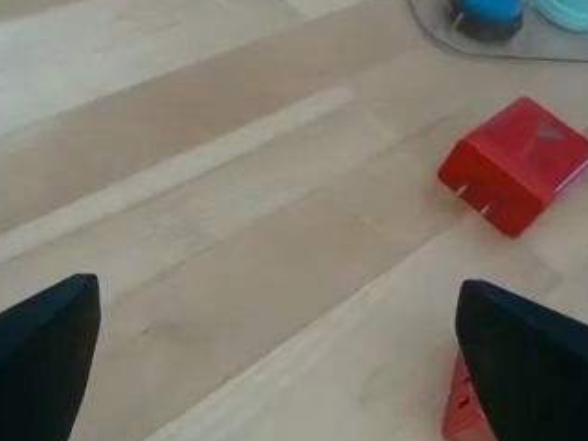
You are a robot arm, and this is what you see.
The surface at <425, 283> from the surface at <171, 252>, distance in cm? Just the number.
Answer: 10.4
The surface at <430, 370> from the surface at <261, 8>, distance in cm? Just the number.
Answer: 21.8
The surface at <203, 316> from the surface at <116, 113>, distance in cm? Just the number.
Answer: 10.8
how much further back is the surface at <261, 8> compared to the surface at <203, 316>
(Unit: cm) Just the number.
Answer: 12.1
Ranking the surface at <355, 197> and the surface at <171, 252> by distance from the camera, which comes out farther?
Answer: surface at <355, 197>
Work out how far the surface at <430, 370> is from the camera's viewpoint. (Unit: cm) Just the number.
Answer: 23.0
